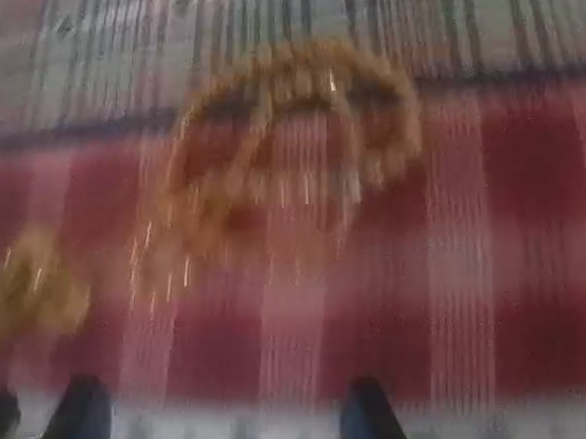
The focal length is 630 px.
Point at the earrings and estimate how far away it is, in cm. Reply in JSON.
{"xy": [20, 299], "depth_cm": 19.9}
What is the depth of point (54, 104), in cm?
22.5
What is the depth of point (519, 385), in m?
0.138
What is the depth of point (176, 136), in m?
0.197
